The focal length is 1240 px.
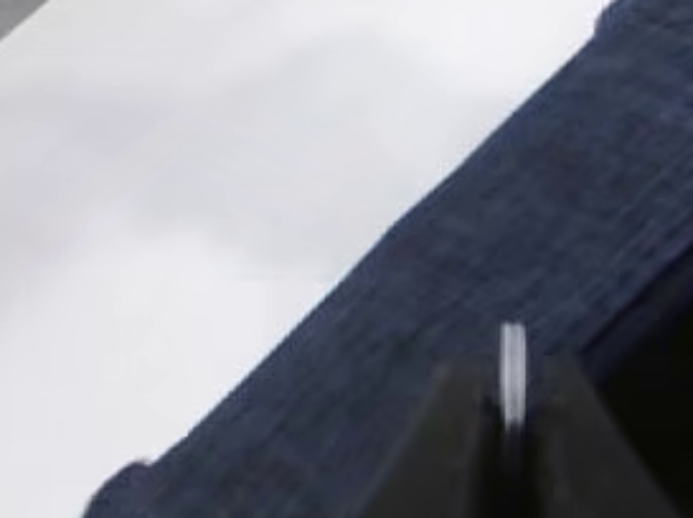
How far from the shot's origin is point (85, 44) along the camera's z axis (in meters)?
0.704

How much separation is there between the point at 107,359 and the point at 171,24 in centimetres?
22.4

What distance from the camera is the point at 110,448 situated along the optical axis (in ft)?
1.616

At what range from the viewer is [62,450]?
1.653ft

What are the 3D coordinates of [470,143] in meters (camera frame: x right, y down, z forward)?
(0.051, -0.048, 0.510)

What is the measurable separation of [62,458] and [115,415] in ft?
0.080

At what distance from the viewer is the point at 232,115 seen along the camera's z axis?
1.956ft

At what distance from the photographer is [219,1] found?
0.671m

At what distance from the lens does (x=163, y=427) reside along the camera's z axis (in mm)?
486

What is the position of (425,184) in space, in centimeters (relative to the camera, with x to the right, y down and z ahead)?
(3.2, -3.0, 50.7)

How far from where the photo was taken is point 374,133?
0.541 metres

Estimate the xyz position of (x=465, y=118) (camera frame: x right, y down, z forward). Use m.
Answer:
(0.050, -0.059, 0.521)

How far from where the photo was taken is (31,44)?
28.77 inches

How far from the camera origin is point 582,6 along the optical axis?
52.9cm
